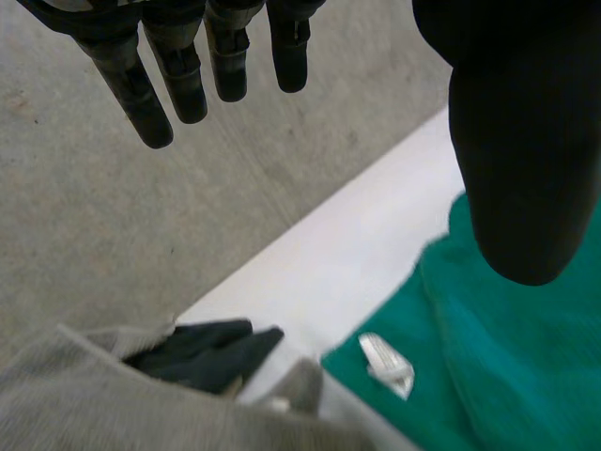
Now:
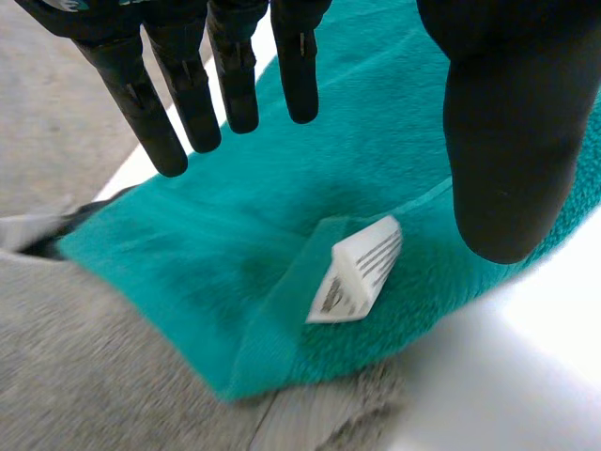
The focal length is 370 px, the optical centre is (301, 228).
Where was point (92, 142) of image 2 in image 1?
[195, 265]
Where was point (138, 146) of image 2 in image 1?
[230, 275]
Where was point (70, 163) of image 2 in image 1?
[173, 279]
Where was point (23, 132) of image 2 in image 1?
[149, 249]
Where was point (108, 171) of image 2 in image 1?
[200, 291]
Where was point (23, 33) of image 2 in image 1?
[176, 180]
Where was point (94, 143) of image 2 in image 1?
[197, 266]
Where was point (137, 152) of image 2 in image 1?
[228, 281]
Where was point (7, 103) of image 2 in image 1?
[147, 226]
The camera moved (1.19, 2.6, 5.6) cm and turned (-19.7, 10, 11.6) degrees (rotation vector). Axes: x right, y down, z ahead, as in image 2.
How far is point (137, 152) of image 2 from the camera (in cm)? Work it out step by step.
Match in image 1: (228, 281)
Lens distortion: small
With the camera's turn undone = (228, 281) rotated by (19.7, -10, -11.6) degrees = (157, 174)
Parallax in y = 174 - 152 = 22 px
Pixels from centre = 174 - 228 = -54 px
Depth = (focal length · move down - pixels from centre · move ahead) / parallax = (370 · 2.6 - (-54) · 5.6) / 22 = (962 - (-302.4)) / 22 = 1264.4 / 22 = 57.5 cm
